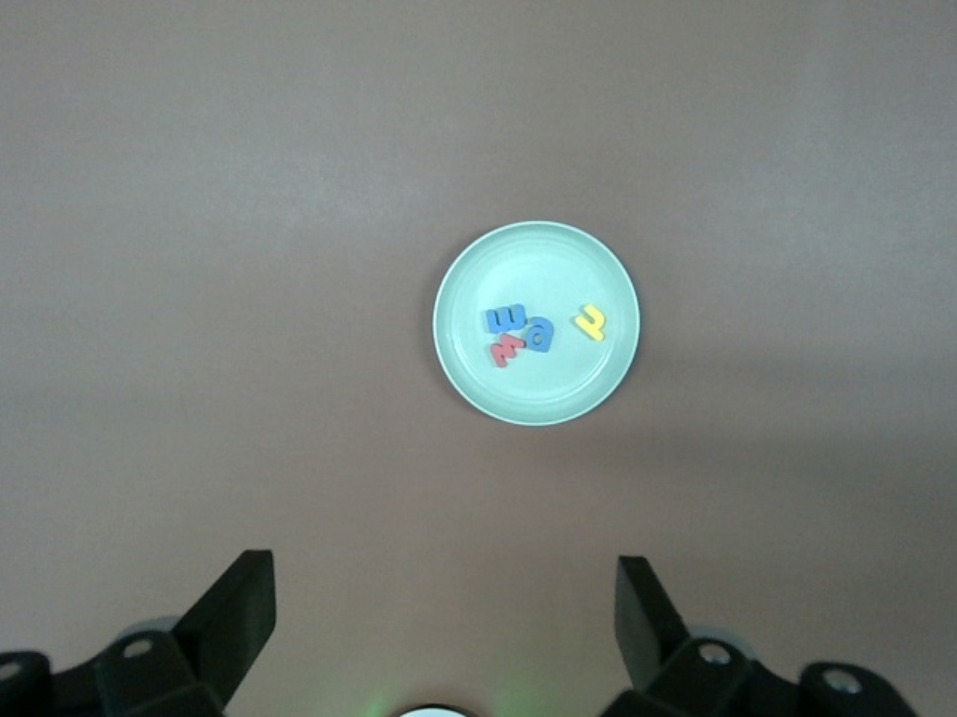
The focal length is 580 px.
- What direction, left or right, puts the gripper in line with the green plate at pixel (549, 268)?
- right
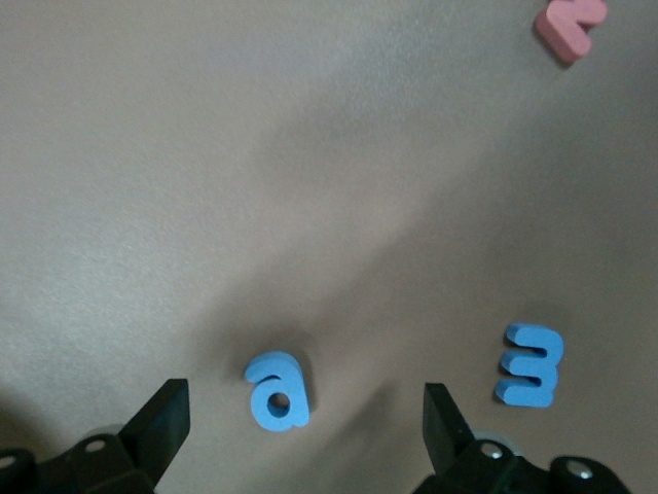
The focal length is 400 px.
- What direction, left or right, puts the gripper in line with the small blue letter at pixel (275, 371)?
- left
